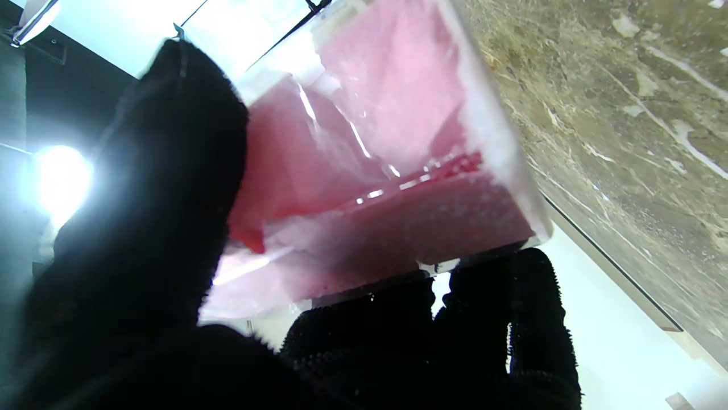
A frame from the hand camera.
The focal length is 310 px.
**Question:** What's the depth of the point at (694, 103) in this frame? I need it in centimetres. Leave out the unit.
**Answer:** 15.0

**Question:** I want to know how far the point at (11, 99) is from the camera. I need it in centimetres. Leave out the unit.
**Answer:** 206.5

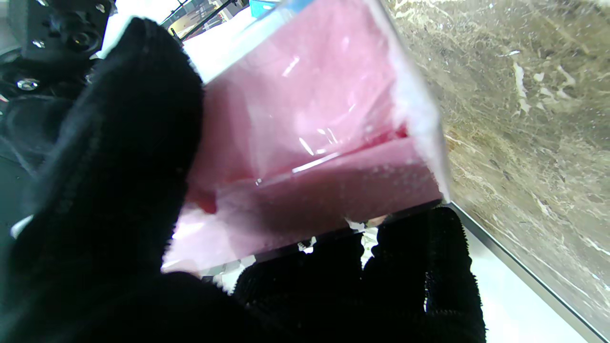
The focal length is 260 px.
**Question:** What's the depth of the point at (475, 233) in this frame? I need it in centimetres. Leave out the unit.
**Answer:** 49.8

**Question:** I want to know how far the point at (468, 159) is from the camera. I need it in centimetres. Leave out the unit.
**Answer:** 31.1

